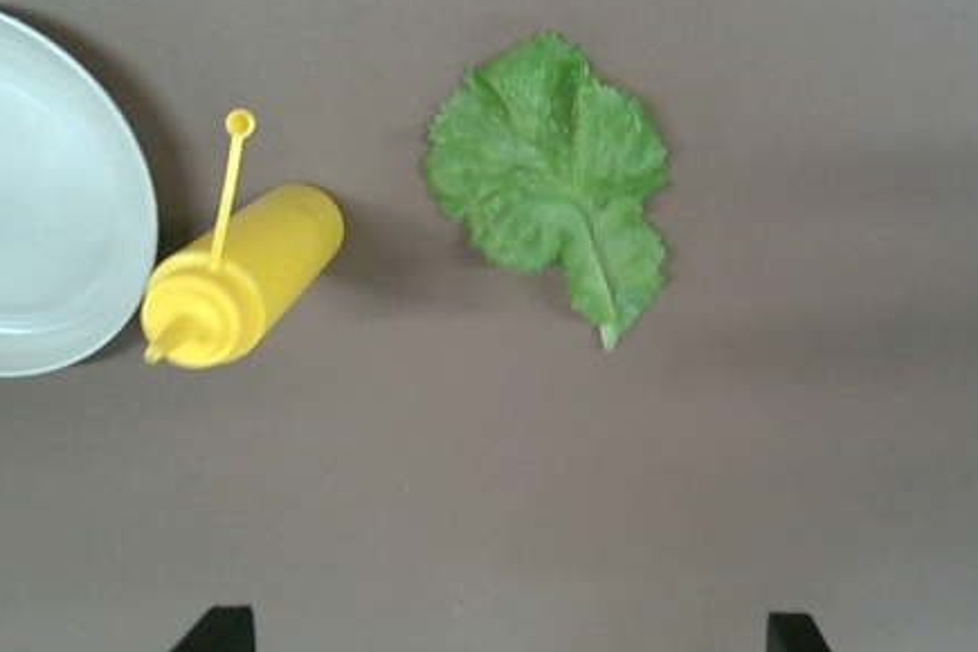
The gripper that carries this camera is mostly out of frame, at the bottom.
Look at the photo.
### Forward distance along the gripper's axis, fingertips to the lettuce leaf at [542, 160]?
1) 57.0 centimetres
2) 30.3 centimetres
2) 30.3 centimetres

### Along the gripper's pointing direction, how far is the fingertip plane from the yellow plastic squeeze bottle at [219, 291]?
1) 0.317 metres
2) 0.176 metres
2) 0.176 metres

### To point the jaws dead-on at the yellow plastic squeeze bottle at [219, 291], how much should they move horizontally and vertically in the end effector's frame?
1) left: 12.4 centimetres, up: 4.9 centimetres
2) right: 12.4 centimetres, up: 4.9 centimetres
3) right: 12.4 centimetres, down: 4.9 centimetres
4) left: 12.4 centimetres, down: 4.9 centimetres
1) left: 12.4 centimetres, up: 4.9 centimetres

